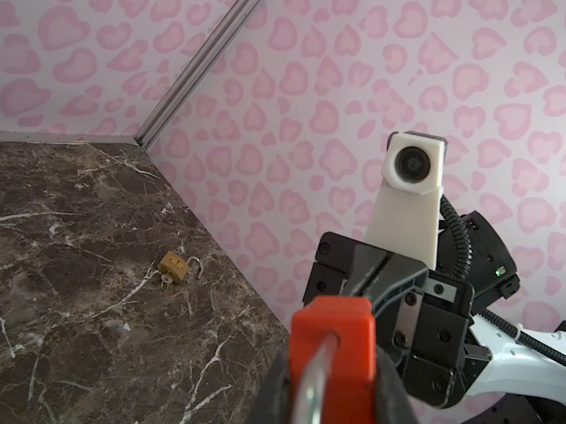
(1) Guess how far the silver shackle at pixel (309,400) is from the lens. Tell me briefly.
Solution: The camera is 7.4 centimetres from the silver shackle at pixel (309,400).
(2) Pick the farther one: the brass padlock at pixel (174,268) or the point at (300,44). Tell me briefly.
Solution: I'd go with the point at (300,44).
(3) From the camera's point of view, is the point at (201,382) or the point at (398,215) farther away? Tell me briefly.
Solution: The farther one is the point at (201,382).
(4) What's farther from the viewpoint: the point at (30,233) or the point at (438,146)? Tell me briefly.
Solution: The point at (30,233) is the more distant one.
(5) Find the depth of the point at (117,404). Tell me briefly.
Solution: About 46.3 centimetres from the camera.
